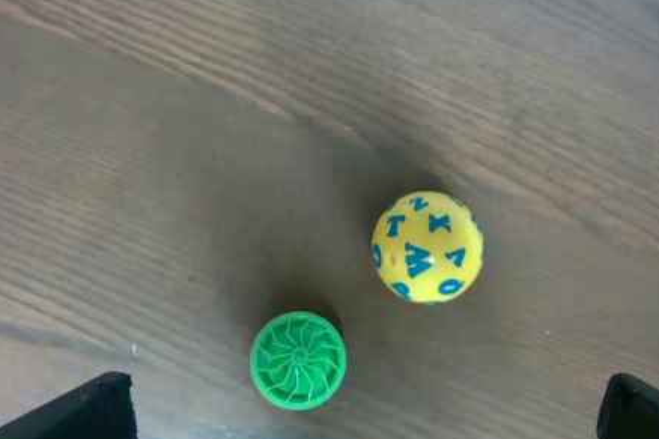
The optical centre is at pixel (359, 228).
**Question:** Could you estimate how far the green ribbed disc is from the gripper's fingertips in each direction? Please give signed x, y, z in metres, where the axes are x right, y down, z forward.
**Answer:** -0.033, 0.035, 0.168

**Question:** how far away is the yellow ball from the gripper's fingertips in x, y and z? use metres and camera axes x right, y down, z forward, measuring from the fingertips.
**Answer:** 0.036, -0.030, 0.163

